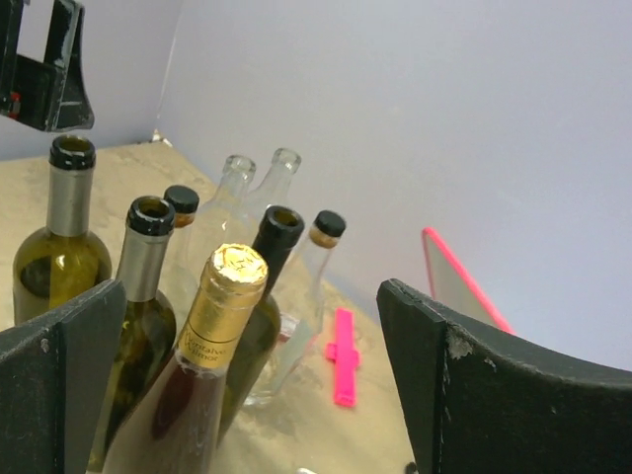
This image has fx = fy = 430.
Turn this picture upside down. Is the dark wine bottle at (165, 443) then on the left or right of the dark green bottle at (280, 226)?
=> Right
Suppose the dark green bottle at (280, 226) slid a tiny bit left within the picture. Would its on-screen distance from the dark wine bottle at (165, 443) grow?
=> No
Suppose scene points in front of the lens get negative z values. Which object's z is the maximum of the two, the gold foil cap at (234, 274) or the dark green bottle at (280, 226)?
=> The gold foil cap
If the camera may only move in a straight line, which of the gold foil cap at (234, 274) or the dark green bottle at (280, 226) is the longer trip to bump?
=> The dark green bottle
